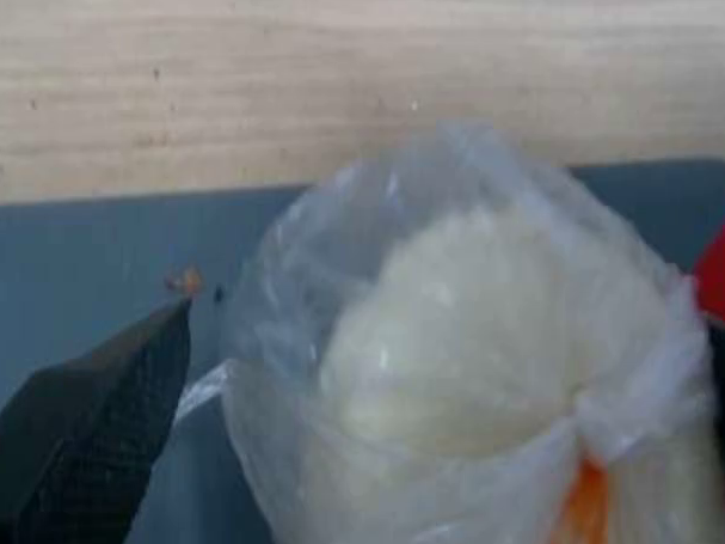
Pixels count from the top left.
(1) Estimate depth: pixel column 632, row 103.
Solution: Approximately 0.232 m.
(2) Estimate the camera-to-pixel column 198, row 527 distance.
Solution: It's roughly 0.133 m from the lens.
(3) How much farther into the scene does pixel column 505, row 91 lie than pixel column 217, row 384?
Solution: Pixel column 505, row 91 is 0.077 m farther back.
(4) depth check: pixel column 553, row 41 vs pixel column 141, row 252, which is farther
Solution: The farther one is pixel column 553, row 41.
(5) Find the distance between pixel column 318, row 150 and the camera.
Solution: About 0.199 m from the camera.
